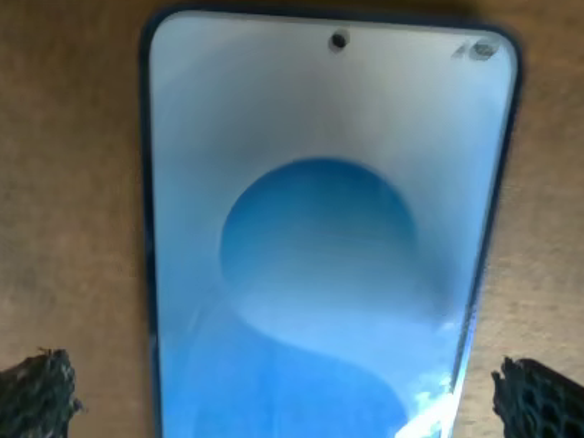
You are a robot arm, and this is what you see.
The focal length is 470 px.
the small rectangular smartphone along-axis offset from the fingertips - 2.6cm
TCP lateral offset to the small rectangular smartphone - 0.8cm to the right
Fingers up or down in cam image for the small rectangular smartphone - up
